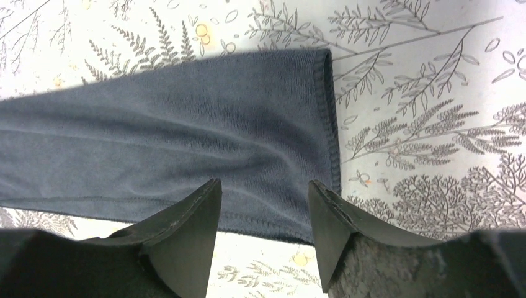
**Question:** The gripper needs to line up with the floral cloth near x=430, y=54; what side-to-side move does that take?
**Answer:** 3.4 inches right

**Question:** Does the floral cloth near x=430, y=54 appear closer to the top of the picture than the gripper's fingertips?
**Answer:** yes

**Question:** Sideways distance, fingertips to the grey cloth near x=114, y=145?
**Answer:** 5.5 inches left

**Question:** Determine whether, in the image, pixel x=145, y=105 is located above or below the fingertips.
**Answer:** above

